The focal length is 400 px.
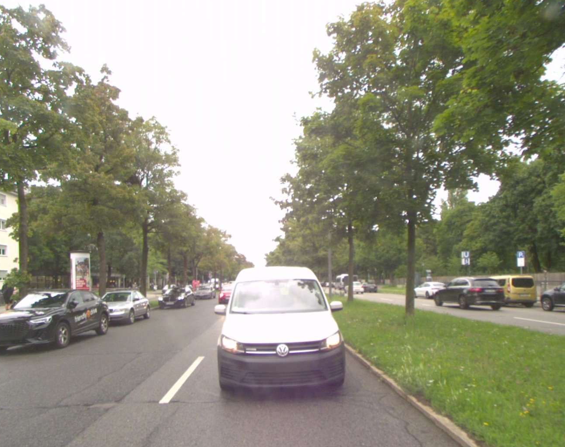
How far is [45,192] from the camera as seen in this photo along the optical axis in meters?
20.0

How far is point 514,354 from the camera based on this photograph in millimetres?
7392

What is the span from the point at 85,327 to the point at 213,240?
3787 centimetres

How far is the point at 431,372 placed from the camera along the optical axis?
5647 millimetres

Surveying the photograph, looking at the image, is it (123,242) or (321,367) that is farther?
(123,242)

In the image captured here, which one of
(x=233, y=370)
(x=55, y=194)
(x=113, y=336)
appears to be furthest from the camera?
(x=55, y=194)

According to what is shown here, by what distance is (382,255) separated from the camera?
72.0 m

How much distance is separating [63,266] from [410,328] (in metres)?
61.5

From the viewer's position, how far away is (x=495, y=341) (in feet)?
28.6

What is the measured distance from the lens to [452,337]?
30.4ft

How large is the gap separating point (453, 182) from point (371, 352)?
635 centimetres

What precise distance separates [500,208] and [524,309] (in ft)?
137

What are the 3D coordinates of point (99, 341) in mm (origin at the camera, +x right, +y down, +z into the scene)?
(-5670, 3640, 11600)

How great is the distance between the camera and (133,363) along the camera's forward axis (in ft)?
26.3

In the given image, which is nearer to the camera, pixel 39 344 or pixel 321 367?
pixel 321 367

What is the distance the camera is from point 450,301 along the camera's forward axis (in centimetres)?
2124

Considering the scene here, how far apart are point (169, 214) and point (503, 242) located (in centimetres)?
5200

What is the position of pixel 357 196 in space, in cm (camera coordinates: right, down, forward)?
(228, -77, 1273)

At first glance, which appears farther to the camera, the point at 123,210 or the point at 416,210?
the point at 123,210

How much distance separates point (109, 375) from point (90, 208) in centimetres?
1431

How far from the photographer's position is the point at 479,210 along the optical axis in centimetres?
7728

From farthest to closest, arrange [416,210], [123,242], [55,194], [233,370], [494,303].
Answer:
[123,242]
[55,194]
[494,303]
[416,210]
[233,370]

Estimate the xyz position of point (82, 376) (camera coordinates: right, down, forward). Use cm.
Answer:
(-383, 289, 703)
